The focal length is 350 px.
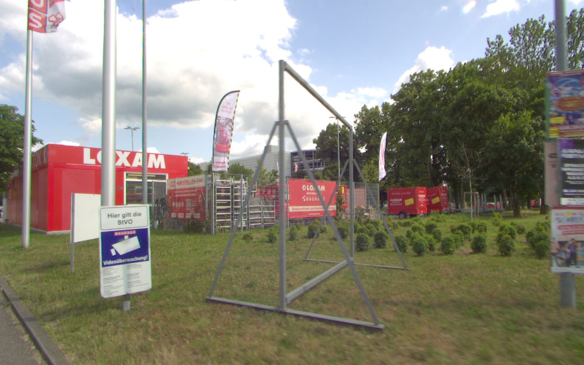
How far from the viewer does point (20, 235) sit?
13.5 metres

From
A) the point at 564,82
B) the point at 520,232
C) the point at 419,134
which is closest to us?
the point at 564,82

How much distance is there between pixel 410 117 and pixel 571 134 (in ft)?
184

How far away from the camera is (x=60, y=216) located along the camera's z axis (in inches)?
570

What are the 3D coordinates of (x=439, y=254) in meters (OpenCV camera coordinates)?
(3.81, 1.79, 8.84)

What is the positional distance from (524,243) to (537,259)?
3012mm

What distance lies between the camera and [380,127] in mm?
73383

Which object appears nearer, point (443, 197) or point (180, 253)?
point (180, 253)

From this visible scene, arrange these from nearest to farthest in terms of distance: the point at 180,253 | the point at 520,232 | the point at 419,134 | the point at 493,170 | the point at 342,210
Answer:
the point at 180,253
the point at 520,232
the point at 342,210
the point at 493,170
the point at 419,134

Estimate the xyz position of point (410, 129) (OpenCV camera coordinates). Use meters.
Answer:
(18.58, -7.98, 53.86)

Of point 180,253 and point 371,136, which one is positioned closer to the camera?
point 180,253

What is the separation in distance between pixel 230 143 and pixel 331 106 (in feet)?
25.9

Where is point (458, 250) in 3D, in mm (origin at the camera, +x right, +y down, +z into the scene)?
(4591, 1814, 9426)

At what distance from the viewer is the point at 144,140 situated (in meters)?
15.5

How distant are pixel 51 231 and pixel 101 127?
38.1 ft

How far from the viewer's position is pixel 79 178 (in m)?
15.0

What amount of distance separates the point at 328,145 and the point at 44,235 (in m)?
62.0

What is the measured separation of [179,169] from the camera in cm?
1815

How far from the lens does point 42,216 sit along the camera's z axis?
15281 millimetres

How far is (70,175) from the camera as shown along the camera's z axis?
1478cm

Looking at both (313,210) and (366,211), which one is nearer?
(313,210)

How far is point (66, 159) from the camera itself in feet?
48.3

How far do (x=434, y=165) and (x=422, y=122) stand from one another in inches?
355
